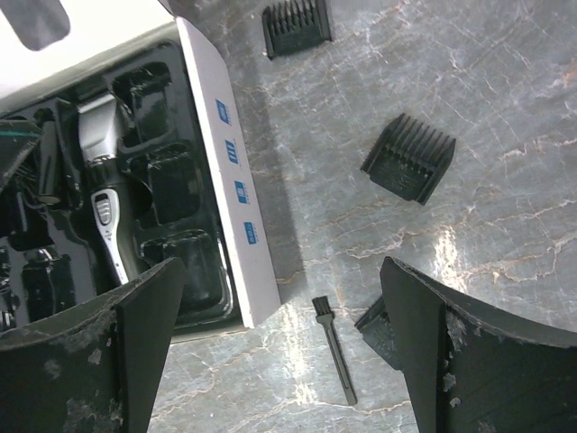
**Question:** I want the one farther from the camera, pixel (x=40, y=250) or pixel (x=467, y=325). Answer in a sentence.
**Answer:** For pixel (x=40, y=250) versus pixel (x=467, y=325), the deeper object is pixel (x=40, y=250).

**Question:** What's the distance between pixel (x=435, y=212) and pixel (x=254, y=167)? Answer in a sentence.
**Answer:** A straight line from pixel (x=435, y=212) to pixel (x=254, y=167) would be 0.137 m long.

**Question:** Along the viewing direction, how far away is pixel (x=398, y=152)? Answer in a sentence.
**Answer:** Pixel (x=398, y=152) appears at a camera distance of 0.238 m.

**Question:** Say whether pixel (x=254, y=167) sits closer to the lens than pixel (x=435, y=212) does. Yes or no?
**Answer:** no

